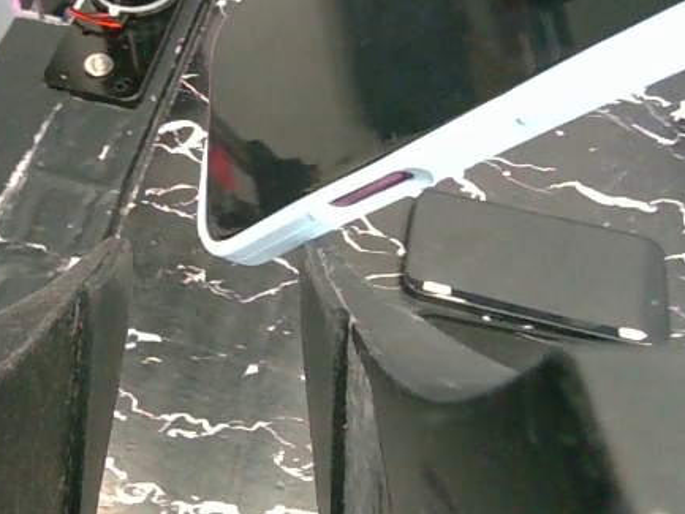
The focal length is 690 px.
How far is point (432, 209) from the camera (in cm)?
41.5
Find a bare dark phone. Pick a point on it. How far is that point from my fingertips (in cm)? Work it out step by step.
Where the fingertips would meet: at (211, 253), depth ≈ 14.9 cm
Bare dark phone: at (541, 274), depth ≈ 39.3 cm
Ahead = object depth - fingertip depth = 39.3 - 14.9 = 24.4 cm
Right of the fingertips ≈ 17.7 cm
Down from the fingertips ≈ 4.1 cm
Total distance = sqrt(ahead^2 + right^2 + down^2) = sqrt(24.4^2 + 17.7^2 + 4.1^2) = 30.4 cm
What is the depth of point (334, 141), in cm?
13.3
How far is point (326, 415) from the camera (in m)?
0.098
